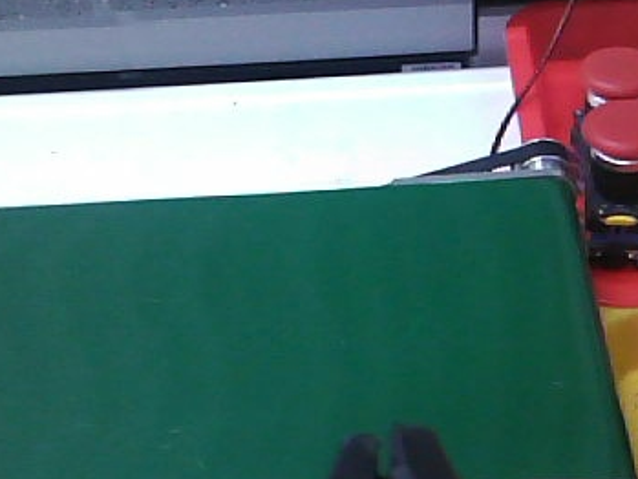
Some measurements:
Can you tell me whether the surface at (167, 136) or the surface at (551, 390) is closer to the camera? Answer in a sentence.
Between the surface at (167, 136) and the surface at (551, 390), the one more in the foreground is the surface at (551, 390).
Give the range difference of the surface at (472, 150) relative to the surface at (86, 383). No need to be exact. Answer in a sentence.
The distance from the camera to the surface at (472, 150) minus the distance to the surface at (86, 383) comes out to 18 cm.
Say the depth of the surface at (388, 136). No need to be exact. Answer in a sentence.
Seen from the camera, the surface at (388, 136) lies at a depth of 53 cm.
